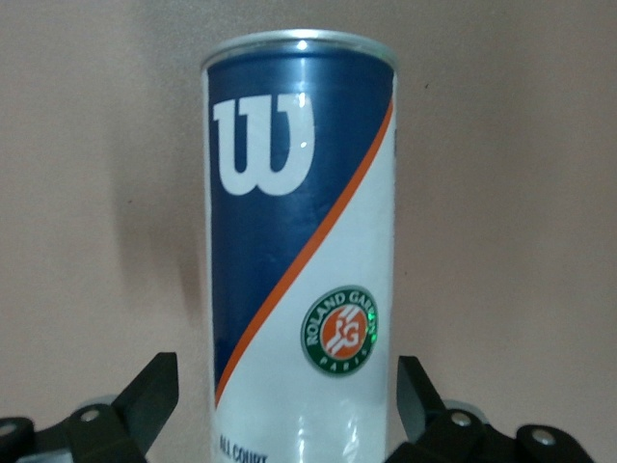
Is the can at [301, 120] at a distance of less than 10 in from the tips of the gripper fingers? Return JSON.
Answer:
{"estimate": true}
